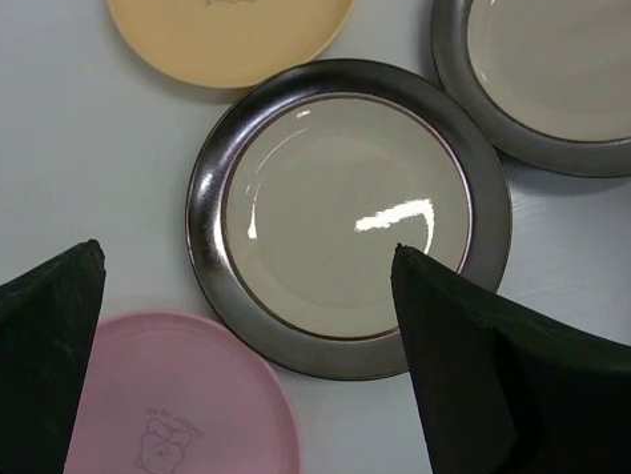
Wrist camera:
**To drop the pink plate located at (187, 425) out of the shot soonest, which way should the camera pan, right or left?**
right

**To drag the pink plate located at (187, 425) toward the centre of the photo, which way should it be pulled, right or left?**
right

